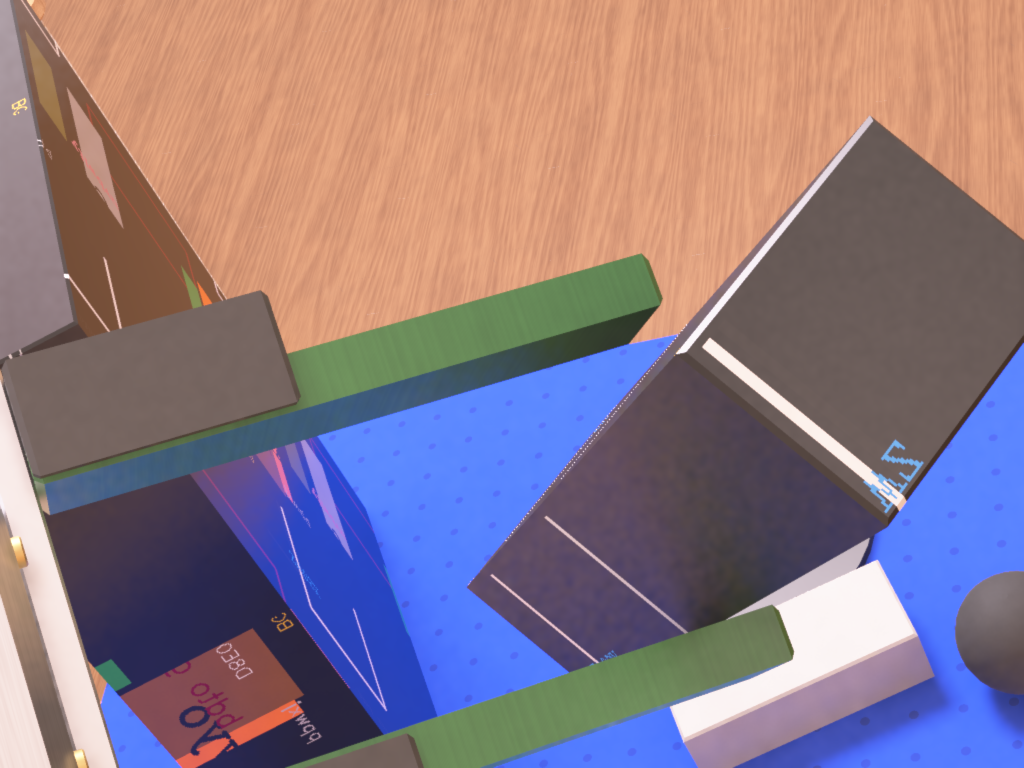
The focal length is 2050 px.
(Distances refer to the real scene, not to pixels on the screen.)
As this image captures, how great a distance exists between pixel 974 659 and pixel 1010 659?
0.013 metres

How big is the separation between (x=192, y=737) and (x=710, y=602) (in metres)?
0.319

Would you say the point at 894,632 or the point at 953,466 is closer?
the point at 894,632

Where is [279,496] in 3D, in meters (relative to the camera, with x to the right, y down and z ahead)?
(-0.076, 0.037, 0.670)

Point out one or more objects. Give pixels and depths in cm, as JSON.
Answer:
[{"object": "block", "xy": [823, 678], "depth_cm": 67.7}]

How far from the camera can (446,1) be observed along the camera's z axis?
270.0 cm

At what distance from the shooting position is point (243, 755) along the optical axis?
62.7 centimetres

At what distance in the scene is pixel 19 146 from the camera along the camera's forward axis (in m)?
0.586

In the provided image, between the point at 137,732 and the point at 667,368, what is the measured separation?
58.8 cm

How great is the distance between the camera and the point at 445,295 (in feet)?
7.496

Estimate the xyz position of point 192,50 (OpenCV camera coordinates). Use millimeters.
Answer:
(-445, -465, 2863)

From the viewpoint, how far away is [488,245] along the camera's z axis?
7.599ft

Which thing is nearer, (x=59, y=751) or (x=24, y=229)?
(x=59, y=751)

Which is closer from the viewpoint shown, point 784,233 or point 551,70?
point 784,233

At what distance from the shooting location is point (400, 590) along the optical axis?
812 mm

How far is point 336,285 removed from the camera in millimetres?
2373

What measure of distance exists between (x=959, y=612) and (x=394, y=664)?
0.646 ft

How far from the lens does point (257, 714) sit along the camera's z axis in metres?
0.618
